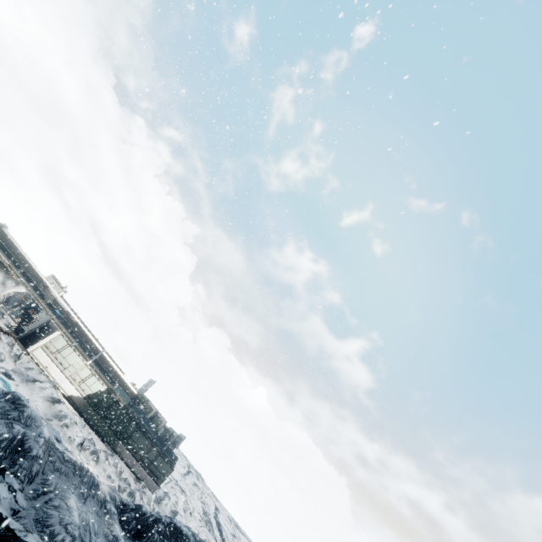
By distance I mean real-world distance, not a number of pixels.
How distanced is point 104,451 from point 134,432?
4.42 metres

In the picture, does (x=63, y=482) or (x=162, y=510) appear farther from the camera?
(x=162, y=510)

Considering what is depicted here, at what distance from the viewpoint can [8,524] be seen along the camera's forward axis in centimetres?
707

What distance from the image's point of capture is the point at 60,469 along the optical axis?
40.6 ft

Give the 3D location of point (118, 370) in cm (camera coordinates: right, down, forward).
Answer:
(-1708, 1112, 3028)

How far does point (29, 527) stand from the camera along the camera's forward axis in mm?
9391

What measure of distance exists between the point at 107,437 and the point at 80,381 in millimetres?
6027

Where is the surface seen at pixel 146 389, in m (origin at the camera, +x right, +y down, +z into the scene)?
(-15.69, 14.84, 34.03)

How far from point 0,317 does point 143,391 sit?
54.9ft

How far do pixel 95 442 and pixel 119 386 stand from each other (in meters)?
5.34

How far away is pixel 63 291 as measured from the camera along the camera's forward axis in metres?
31.2

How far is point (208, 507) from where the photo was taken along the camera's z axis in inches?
1758

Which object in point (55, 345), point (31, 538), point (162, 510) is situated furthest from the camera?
point (162, 510)

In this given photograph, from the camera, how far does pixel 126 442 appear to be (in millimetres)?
26766

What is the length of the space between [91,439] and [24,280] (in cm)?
1582

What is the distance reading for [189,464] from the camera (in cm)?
5309

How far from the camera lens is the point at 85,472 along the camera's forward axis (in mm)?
13398

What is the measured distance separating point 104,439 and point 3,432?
18.6m

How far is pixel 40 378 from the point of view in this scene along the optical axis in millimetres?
22219

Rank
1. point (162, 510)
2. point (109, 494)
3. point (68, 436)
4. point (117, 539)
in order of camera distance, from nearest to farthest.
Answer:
point (117, 539) < point (109, 494) < point (68, 436) < point (162, 510)

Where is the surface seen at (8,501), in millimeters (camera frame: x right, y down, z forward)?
(-9173, 8077, 9484)

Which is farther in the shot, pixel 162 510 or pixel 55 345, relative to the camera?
pixel 162 510
